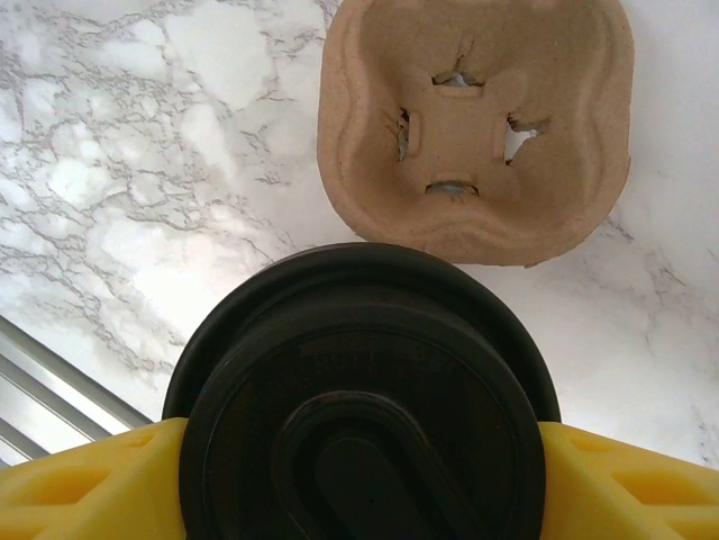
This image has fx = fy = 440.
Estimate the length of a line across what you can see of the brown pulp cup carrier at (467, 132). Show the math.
Real span ≈ 10.3 cm
Edge pixels: (319, 132), (627, 132)
Span in the image = 627 − 319 = 308 px
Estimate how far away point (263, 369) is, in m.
0.08
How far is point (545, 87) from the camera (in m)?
0.17
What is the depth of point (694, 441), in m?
0.21
